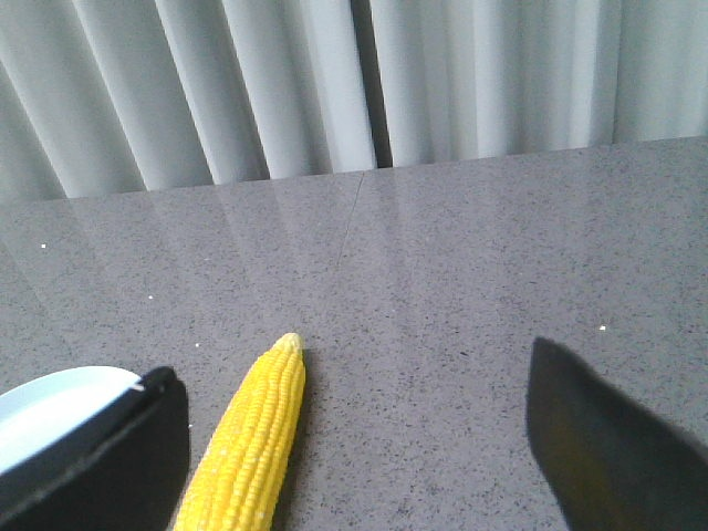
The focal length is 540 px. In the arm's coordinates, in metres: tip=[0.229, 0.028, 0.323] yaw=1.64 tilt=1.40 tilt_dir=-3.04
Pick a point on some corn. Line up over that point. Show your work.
Corn: at (251, 446)
Going straight down, the gripper lands: below the picture
Gap right in the picture ≈ -0.098 m
Gap up in the picture ≈ 0.137 m
Picture right, in the arm's axes = (cos(yaw), sin(yaw)) = (cos(1.64), sin(1.64)) = (-0.069, 0.998)
Picture up, in the arm's axes = (-sin(yaw), cos(yaw)) = (-0.998, -0.069)
Move = gap right · picture right + gap up · picture up = -0.098 · (-0.069, 0.998) + 0.137 · (-0.998, -0.069) = (-0.130, -0.107) m
New position = tip + move = (0.229, 0.028) + (-0.130, -0.107) = (0.099, -0.079) m
Length of the move = √((-0.130)² + (-0.107)²) = 0.168 m
Lined up before the move (within 0.02 m)? 0.168 ≥ 0.02, so no
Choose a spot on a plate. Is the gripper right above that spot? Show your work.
Plate: at (43, 403)
Going straight down, the gripper lands: below the picture
Gap right in the picture ≈ -0.295 m
Gap up in the picture ≈ 0.233 m
Picture right, in the arm's axes = (cos(yaw), sin(yaw)) = (cos(1.64), sin(1.64)) = (-0.069, 0.998)
Picture up, in the arm's axes = (-sin(yaw), cos(yaw)) = (-0.998, -0.069)
Move = gap right · picture right + gap up · picture up = -0.295 · (-0.069, 0.998) + 0.233 · (-0.998, -0.069) = (-0.212, -0.310) m
New position = tip + move = (0.229, 0.028) + (-0.212, -0.310) = (0.017, -0.282) m
Length of the move = √((-0.212)² + (-0.310)²) = 0.376 m
Lined up (within 0.02 m)? 0.376 ≥ 0.02, so no
